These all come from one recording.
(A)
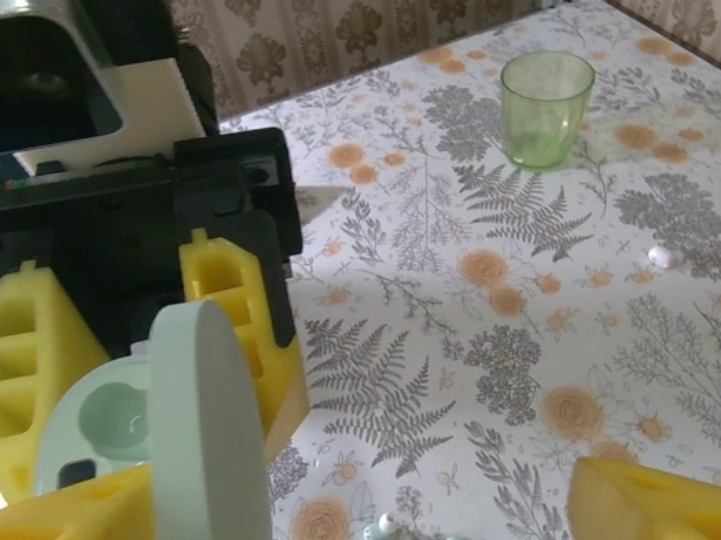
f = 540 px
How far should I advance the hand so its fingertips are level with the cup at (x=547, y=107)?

418 mm

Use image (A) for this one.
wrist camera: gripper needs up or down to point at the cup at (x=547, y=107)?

up

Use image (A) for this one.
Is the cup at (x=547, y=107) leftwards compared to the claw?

no

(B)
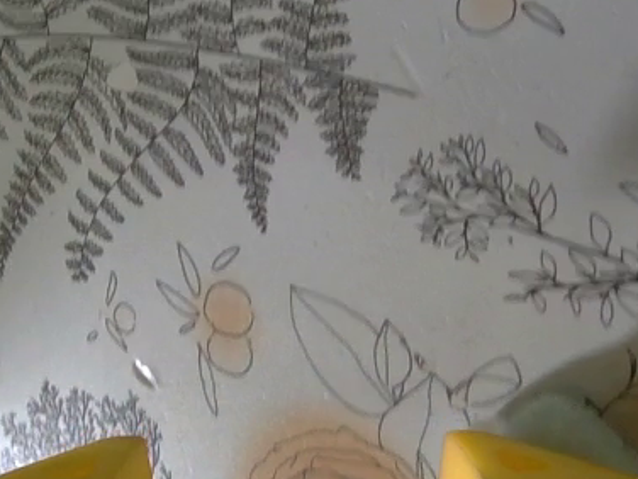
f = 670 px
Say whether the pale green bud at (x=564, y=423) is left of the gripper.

no

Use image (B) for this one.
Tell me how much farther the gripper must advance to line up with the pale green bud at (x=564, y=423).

5 mm

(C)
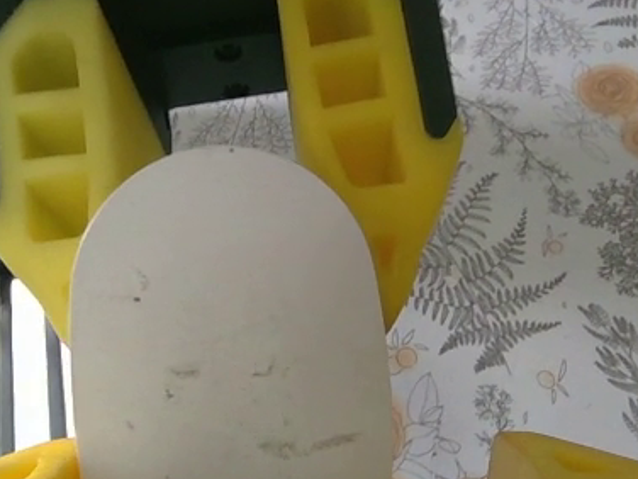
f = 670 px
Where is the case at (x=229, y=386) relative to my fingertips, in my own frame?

left 8 mm, up 19 mm and back 5 mm

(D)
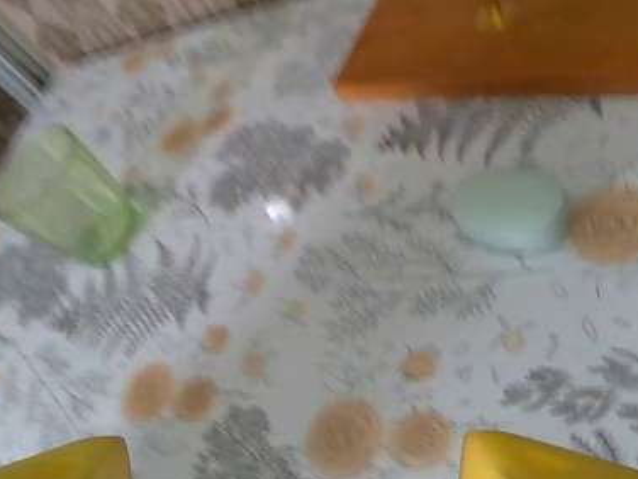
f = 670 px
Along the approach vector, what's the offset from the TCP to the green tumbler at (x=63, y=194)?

360 mm

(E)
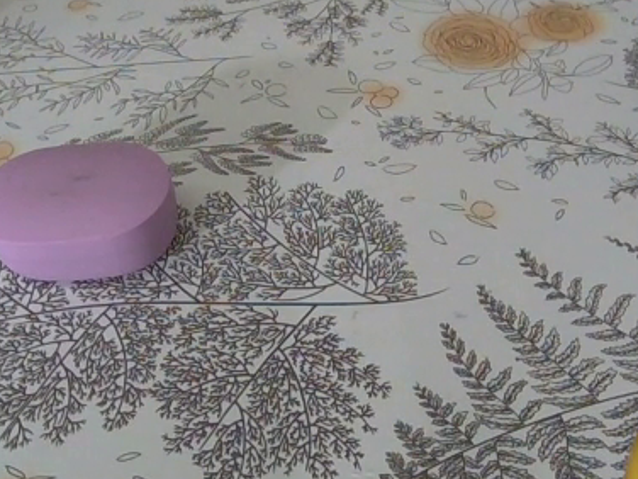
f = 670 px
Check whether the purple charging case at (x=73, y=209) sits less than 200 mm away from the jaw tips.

yes

